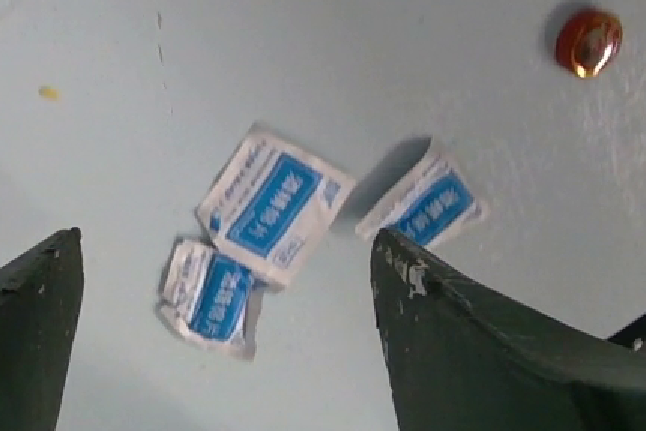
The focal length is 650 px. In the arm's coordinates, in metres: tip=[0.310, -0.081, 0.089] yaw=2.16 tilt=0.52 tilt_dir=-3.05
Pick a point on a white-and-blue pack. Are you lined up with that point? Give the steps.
White-and-blue pack: pixel (268, 209)
Going straight down, the gripper lands at: (164, 126)
Gap right in the picture ≈ 0.037 m
Gap up in the picture ≈ -0.037 m
Picture right, in the arm's axes = (cos(yaw), sin(yaw)) = (cos(2.16), sin(2.16)) = (-0.556, 0.831)
Picture up, in the arm's axes = (-sin(yaw), cos(yaw)) = (-0.831, -0.556)
Move = gap right × picture right + gap up × picture up = 0.037 × (-0.556, 0.831) + (-0.037) × (-0.831, -0.556) = (0.010, 0.051) m
New position = tip + move = (0.310, -0.081) + (0.010, 0.051) = (0.320, -0.030) m
Length of the move = √(0.010² + 0.051²) = 0.052 m
Lined up (within 0.02 m)? 0.052 ≥ 0.02, so no
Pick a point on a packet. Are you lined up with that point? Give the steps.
Packet: pixel (427, 206)
Going straight down, the gripper lands at: (164, 126)
Gap right in the picture ≈ 0.105 m
Gap up in the picture ≈ -0.045 m
Picture right, in the arm's axes = (cos(yaw), sin(yaw)) = (cos(2.16), sin(2.16)) = (-0.556, 0.831)
Picture up, in the arm's axes = (-sin(yaw), cos(yaw)) = (-0.831, -0.556)
Move = gap right × picture right + gap up × picture up = 0.105 × (-0.556, 0.831) + (-0.045) × (-0.831, -0.556) = (-0.021, 0.112) m
New position = tip + move = (0.310, -0.081) + (-0.021, 0.112) = (0.289, 0.031) m
Length of the move = √((-0.021)² + 0.112²) = 0.114 m
Lined up (within 0.02 m)? 0.114 ≥ 0.02, so no
